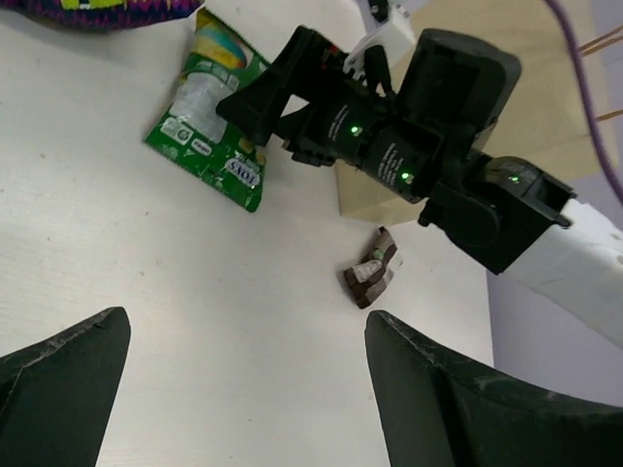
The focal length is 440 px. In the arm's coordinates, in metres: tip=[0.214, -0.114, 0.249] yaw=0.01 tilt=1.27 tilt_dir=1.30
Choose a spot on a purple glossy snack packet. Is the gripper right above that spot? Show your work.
Purple glossy snack packet: pixel (115, 19)
Going straight down, the gripper lands at: (47, 358)
Error right in the image ≈ -0.001 m
Error up in the image ≈ 0.263 m
Image right, in the arm's axes = (cos(yaw), sin(yaw)) = (cos(0.01), sin(0.01)) = (1.000, 0.010)
Image up, in the arm's axes = (-sin(yaw), cos(yaw)) = (-0.010, 1.000)
Move = error right × image right + error up × image up = -0.001 × (1.000, 0.010) + 0.263 × (-0.010, 1.000) = (-0.004, 0.263) m
New position = tip + move = (0.214, -0.114) + (-0.004, 0.263) = (0.210, 0.149) m
Length of the move = √((-0.004)² + 0.263²) = 0.263 m
Lined up (within 0.02 m)? 0.263 ≥ 0.02, so no
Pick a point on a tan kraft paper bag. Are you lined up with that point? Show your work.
Tan kraft paper bag: pixel (542, 130)
Going straight down, the gripper lands at: (47, 358)
Error right in the image ≈ 0.322 m
Error up in the image ≈ 0.205 m
Image right, in the arm's axes = (cos(yaw), sin(yaw)) = (cos(0.01), sin(0.01)) = (1.000, 0.010)
Image up, in the arm's axes = (-sin(yaw), cos(yaw)) = (-0.010, 1.000)
Move = error right × image right + error up × image up = 0.322 × (1.000, 0.010) + 0.205 × (-0.010, 1.000) = (0.320, 0.208) m
New position = tip + move = (0.214, -0.114) + (0.320, 0.208) = (0.534, 0.094) m
Length of the move = √(0.320² + 0.208²) = 0.382 m
Lined up (within 0.02 m)? 0.382 ≥ 0.02, so no
